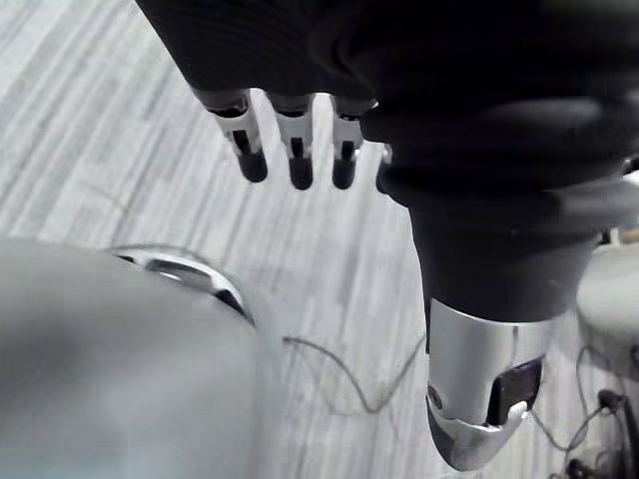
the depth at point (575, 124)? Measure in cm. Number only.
6.4
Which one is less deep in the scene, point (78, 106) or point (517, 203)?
point (517, 203)
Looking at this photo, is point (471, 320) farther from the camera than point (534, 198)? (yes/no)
yes
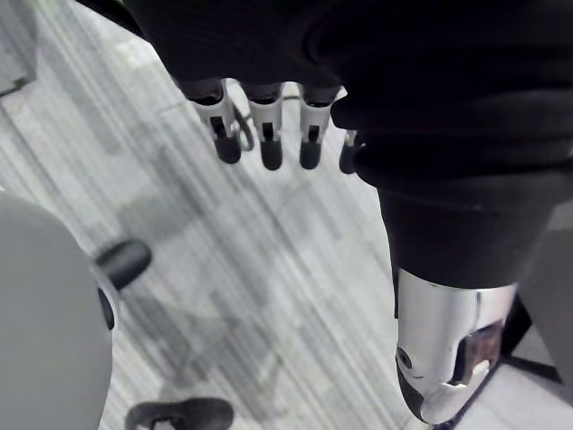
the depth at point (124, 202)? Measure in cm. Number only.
55.5
